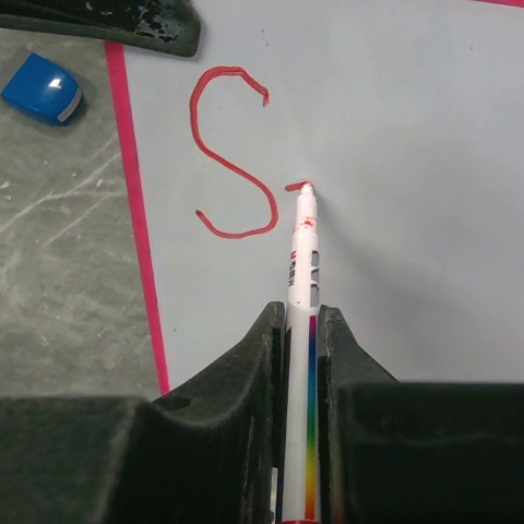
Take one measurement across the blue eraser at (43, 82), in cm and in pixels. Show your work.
Physical size ≈ 4.3 cm
Opposite edges: (24, 112), (55, 64)
Apparent size = √((55 − 24)² + (112 − 64)²) = 57 px
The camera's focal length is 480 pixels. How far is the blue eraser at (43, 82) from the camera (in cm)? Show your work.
Depth = focal length × physical size ÷ apparent size = 480 × 4.3 ÷ 57 = 36.2 cm
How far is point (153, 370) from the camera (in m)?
0.351
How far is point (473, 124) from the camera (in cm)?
18.4
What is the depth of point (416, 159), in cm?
19.3
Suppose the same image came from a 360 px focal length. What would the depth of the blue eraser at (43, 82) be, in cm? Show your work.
Depth = focal length × physical size ÷ apparent size = 360 × 4.3 ÷ 57 = 27.2 cm
